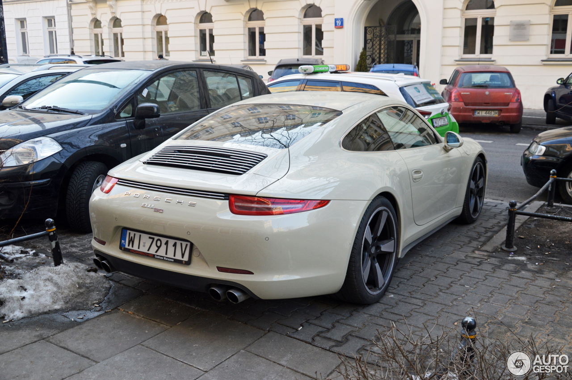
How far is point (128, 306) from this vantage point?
3703 millimetres

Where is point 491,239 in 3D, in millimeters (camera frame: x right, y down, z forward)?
(2028, 485, 5273)

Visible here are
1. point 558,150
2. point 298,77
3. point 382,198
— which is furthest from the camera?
point 298,77

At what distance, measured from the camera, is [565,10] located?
723 inches

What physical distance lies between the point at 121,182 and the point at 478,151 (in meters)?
3.80

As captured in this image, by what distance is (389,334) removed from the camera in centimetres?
332

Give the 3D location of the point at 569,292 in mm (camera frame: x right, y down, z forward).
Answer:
(2100, 760, 3949)

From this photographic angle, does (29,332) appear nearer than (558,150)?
Yes

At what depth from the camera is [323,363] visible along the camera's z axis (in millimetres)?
2930

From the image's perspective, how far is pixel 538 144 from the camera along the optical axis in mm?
7148

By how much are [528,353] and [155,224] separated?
2.16 m

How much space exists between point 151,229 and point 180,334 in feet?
2.20

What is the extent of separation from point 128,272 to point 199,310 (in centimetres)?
55

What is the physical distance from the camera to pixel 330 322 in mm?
3447

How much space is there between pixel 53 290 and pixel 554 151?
6075mm

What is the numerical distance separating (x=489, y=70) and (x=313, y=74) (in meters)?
7.25

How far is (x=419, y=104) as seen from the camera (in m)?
7.84

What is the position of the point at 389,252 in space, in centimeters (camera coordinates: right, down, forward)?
(75, 45, 388)

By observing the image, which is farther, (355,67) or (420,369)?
(355,67)

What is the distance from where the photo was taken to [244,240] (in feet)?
9.93

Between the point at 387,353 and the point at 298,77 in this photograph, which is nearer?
the point at 387,353

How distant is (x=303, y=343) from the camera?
3.17m

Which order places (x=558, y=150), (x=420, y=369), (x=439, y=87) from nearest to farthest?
(x=420, y=369) → (x=558, y=150) → (x=439, y=87)
